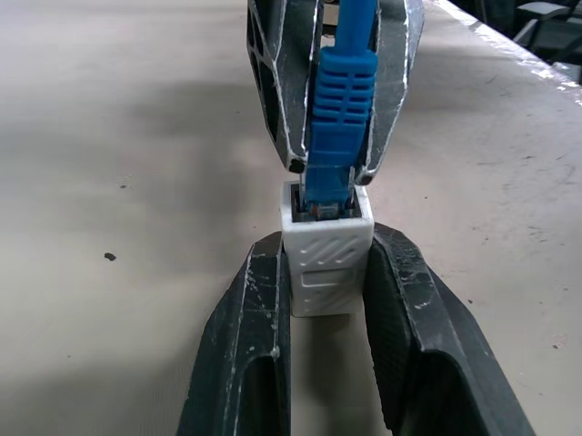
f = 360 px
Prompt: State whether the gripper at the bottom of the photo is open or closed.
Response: Closed around an object

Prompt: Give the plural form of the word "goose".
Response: The plural of "goose" is "geese".

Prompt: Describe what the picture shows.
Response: Two dark grippers meet above a pale, scuffed surface, one holding a white ridged coupler and the other holding a blue cable plug at the coupler's opening.

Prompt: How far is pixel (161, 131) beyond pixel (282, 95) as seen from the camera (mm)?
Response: About 79 millimeters.

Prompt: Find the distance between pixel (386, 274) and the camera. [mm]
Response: About 72 millimeters.

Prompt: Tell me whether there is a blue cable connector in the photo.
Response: Yes, there is a blue cable connector in the photo.

